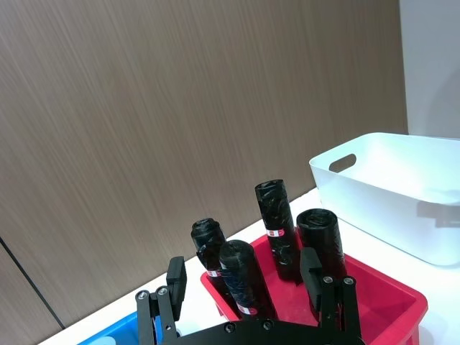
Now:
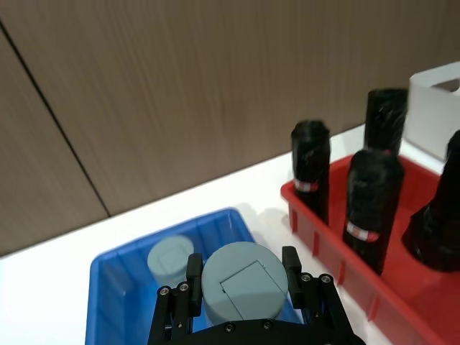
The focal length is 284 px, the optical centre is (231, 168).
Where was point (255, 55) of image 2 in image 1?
[177, 165]
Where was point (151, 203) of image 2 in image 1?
[104, 307]
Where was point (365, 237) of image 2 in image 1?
[248, 312]
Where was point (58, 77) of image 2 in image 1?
[9, 213]
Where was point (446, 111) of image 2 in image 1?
[337, 184]
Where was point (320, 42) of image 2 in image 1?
[232, 145]
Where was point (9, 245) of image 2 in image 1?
out of view
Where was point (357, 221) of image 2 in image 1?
[238, 300]
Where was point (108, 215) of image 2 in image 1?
[62, 327]
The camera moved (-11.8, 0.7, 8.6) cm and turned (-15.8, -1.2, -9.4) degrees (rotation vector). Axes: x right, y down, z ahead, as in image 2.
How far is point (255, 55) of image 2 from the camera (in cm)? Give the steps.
In image 1: (177, 165)
Lens distortion: small
Without the rotation = (177, 165) rotated by (15.8, 1.2, 9.4) degrees = (189, 76)
Shift in x = 189 − 255 = -66 px
Pixels from centre = 189 − 231 = -42 px
Depth = (focal length × move right − pixels from centre × move ahead) / shift = (284 × (-11.8) − (-42) × 8.6) / (-66) = (-3351.2 − (-361.2)) / (-66) = -2990 / (-66) = 45.3 cm
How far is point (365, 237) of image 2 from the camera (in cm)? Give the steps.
In image 1: (248, 312)
Lens distortion: small
Without the rotation = (248, 312) rotated by (15.8, 1.2, 9.4) degrees = (237, 225)
Shift in x = 237 − 365 = -128 px
Pixels from centre = 237 − 231 = 6 px
Depth = (focal length × move right − pixels from centre × move ahead) / shift = (284 × (-11.8) − 6 × 8.6) / (-128) = (-3351.2 − 51.6) / (-128) = -3402.8 / (-128) = 26.6 cm
